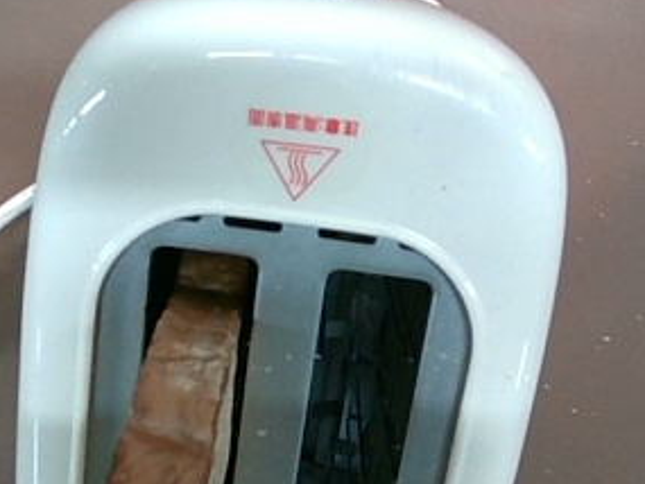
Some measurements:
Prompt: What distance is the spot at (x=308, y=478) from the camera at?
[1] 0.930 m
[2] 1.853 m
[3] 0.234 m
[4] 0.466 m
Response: 3

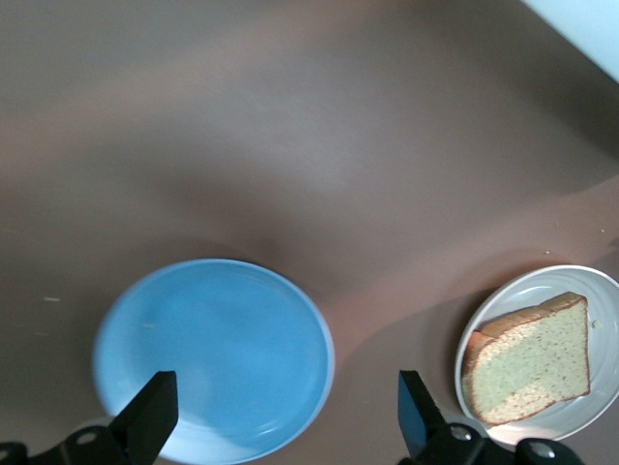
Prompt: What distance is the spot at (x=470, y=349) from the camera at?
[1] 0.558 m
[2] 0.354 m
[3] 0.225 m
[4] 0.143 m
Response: 2

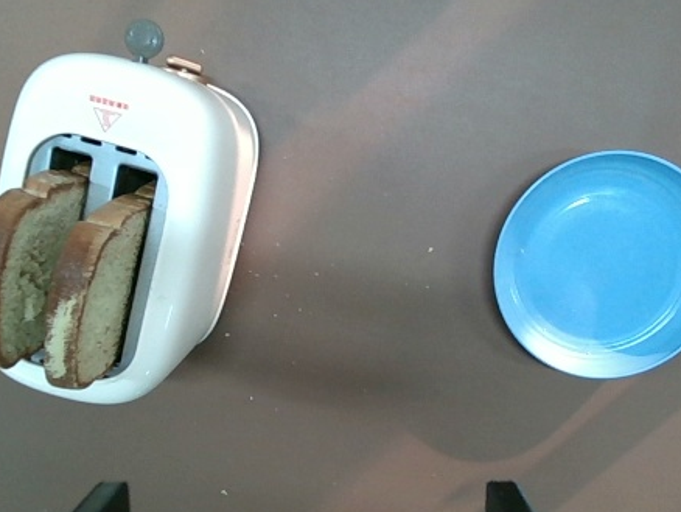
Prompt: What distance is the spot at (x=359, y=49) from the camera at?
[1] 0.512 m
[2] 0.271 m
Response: 1

